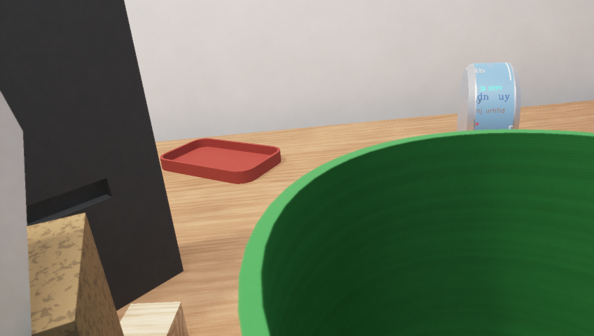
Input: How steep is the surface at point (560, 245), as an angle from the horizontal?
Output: Roughly 90°
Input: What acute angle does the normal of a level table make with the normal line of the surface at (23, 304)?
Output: Roughly 90°
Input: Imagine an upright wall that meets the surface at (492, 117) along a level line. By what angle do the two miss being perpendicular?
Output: Roughly 75°
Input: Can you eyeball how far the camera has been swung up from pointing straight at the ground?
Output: Roughly 68°
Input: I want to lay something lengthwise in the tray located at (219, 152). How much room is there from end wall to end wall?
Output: Roughly 104 mm
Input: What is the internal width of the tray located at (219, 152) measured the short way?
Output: Roughly 62 mm
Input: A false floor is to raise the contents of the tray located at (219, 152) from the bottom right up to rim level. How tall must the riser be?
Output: Roughly 9 mm
